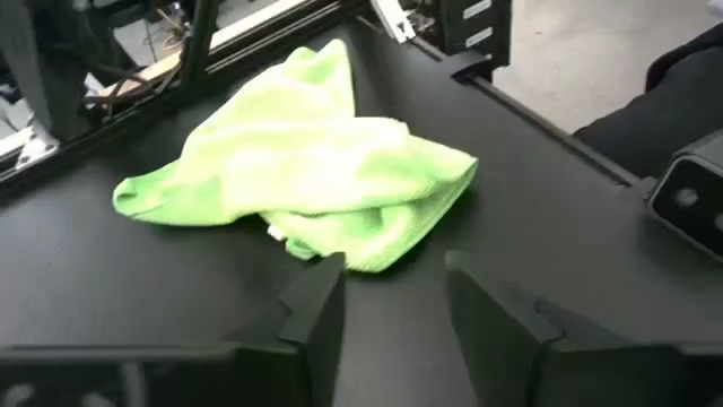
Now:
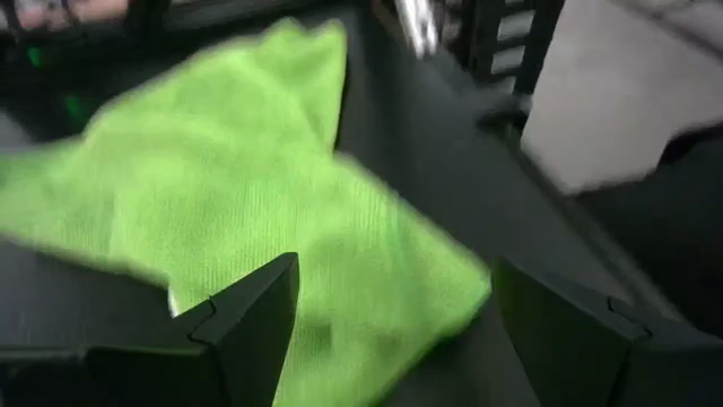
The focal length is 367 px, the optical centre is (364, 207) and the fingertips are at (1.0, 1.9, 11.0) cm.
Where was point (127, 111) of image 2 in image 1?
[206, 129]
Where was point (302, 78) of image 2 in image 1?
[321, 78]
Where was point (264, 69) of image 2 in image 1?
[293, 79]
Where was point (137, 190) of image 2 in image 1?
[231, 171]
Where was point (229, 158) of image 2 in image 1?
[288, 137]
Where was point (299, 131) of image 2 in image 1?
[330, 110]
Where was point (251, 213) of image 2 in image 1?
[313, 161]
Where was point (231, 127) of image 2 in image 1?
[281, 119]
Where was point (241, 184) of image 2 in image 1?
[301, 148]
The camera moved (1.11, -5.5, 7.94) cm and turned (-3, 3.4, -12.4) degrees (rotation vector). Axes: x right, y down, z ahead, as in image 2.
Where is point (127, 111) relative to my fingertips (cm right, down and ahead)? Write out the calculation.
In image 1: (206, 129)
Lens distortion: small
Without the rotation = (206, 129) rotated by (3, -3.4, 12.4) degrees = (201, 70)
Disparity in x = 201 − 127 = 74 px
Pixels from centre = 201 − 364 = -163 px
Depth = (focal length × move right − pixels from centre × move ahead) ÷ disparity = (367 × 1.11 − (-163) × 7.94) ÷ 74 = (407.37 − (-1294.22)) ÷ 74 = 1701.59 ÷ 74 = 23.0 cm
Right of the camera ≈ -15.1 cm
Down from the camera ≈ -6.1 cm
From the fingertips = (right, down, depth) − fingertips = (-15.1, -6.1, 23.0) − (1.0, 1.9, 11.0) = (-16.1, -8.0, 12.0) cm
Between the fingers? no
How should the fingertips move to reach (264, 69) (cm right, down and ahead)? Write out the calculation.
In image 1: (293, 79)
Lens distortion: small
Without the rotation = (293, 79) rotated by (3, -3.4, 12.4) degrees = (301, 40)
Disparity in x = 301 − 264 = 37 px
Pixels from centre = 301 − 364 = -63 px
Depth = (focal length × move right − pixels from centre × move ahead) ÷ disparity = (367 × 1.11 − (-63) × 7.94) ÷ 37 = (407.37 − (-500.22)) ÷ 37 = 907.59 ÷ 37 = 24.5 cm
Right of the camera = (x − centre x) × depth ÷ focal length = (264 − 364) × 24.5 ÷ 367 = -6.7 cm
Down from the camera = (y − centre y) × depth ÷ focal length = (69 − 207) × 24.5 ÷ 367 = -9.2 cm
From the fingertips = (right, down, depth) − fingertips = (-6.7, -9.2, 24.5) − (1.0, 1.9, 11.0) = (-7.7, -11.1, 13.5) cm
Between the fingers? no
